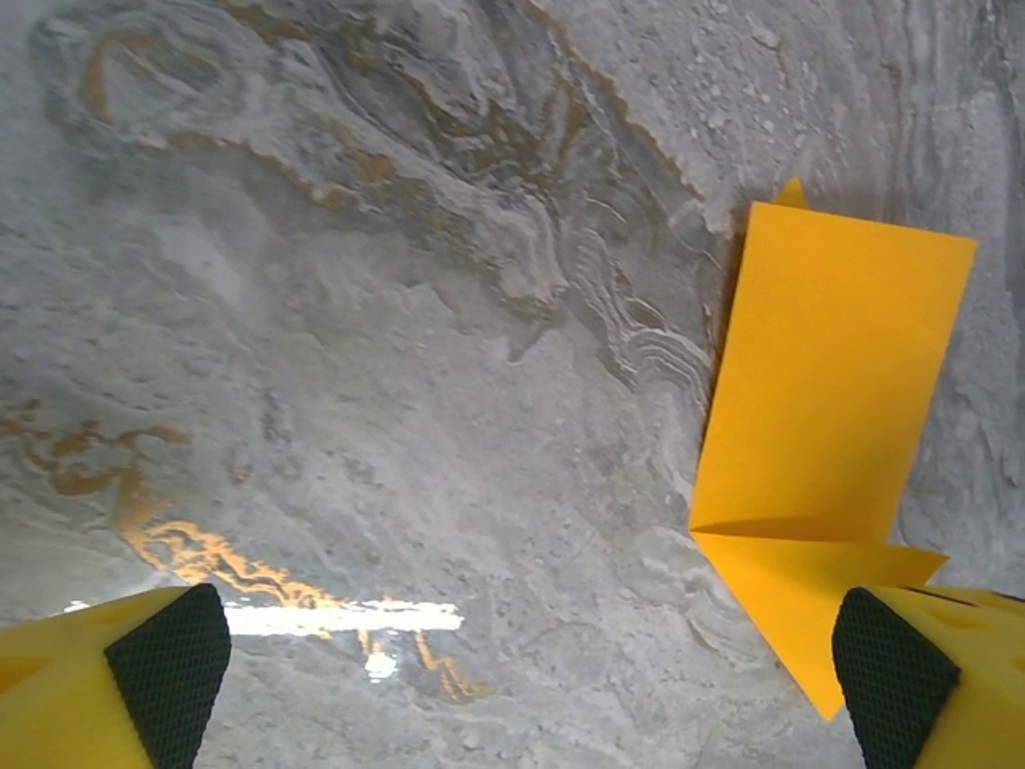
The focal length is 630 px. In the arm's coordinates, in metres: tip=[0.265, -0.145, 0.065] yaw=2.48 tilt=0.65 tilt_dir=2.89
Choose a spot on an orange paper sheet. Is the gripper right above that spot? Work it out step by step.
Orange paper sheet: at (844, 303)
Spot straight below the gripper: (388, 505)
Gap right in the picture ≈ 0.154 m
Gap up in the picture ≈ 0.037 m
Picture right, in the arm's axes = (cos(yaw), sin(yaw)) = (cos(2.48), sin(2.48)) = (-0.789, 0.614)
Picture up, in the arm's axes = (-sin(yaw), cos(yaw)) = (-0.614, -0.789)
Move = gap right × picture right + gap up × picture up = 0.154 × (-0.789, 0.614) + 0.037 × (-0.614, -0.789) = (-0.144, 0.065) m
Target = tip + move = (0.265, -0.145) + (-0.144, 0.065) = (0.121, -0.080) m
Length of the move = √((-0.144)² + 0.065²) = 0.158 m
Lined up (within 0.02 m)? 0.158 ≥ 0.02, so no
